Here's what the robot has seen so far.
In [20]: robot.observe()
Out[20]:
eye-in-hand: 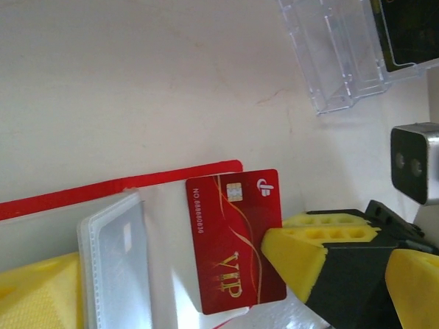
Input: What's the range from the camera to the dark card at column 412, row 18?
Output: I'd estimate 245mm.
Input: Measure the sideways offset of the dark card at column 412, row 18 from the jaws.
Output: Just about 148mm right.
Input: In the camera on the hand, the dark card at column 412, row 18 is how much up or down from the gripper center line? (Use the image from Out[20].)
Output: Shift 73mm up to line up.
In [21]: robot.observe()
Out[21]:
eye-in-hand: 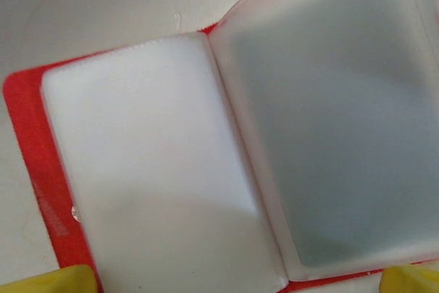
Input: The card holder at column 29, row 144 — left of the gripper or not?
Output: Yes.
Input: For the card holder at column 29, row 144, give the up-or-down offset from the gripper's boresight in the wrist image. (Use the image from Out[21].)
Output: 37mm up in the tool frame.
